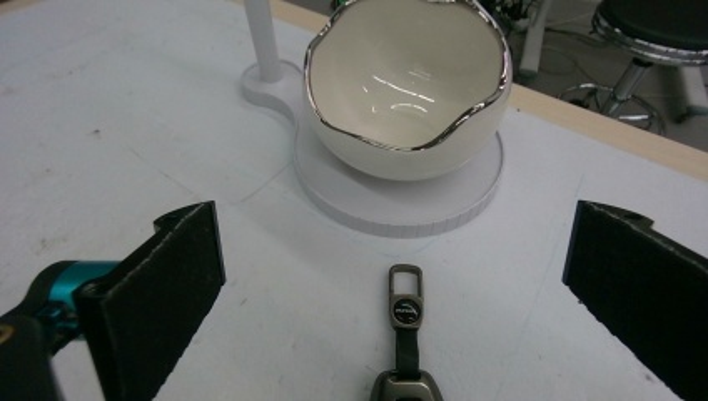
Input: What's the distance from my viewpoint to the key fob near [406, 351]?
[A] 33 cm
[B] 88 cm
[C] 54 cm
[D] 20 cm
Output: D
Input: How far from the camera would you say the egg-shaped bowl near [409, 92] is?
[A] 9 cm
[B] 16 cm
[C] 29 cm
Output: C
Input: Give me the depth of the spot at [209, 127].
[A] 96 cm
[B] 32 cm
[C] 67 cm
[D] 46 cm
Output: B
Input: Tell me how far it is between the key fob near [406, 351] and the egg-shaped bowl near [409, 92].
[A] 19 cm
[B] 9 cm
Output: A
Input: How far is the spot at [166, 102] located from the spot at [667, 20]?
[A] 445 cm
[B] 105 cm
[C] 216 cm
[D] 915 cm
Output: B
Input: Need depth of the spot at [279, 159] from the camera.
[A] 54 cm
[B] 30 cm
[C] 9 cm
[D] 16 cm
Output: B
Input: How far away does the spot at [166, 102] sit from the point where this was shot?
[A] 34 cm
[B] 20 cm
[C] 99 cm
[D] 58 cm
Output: A
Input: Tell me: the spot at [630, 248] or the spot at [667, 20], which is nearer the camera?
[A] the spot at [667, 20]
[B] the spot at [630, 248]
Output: B
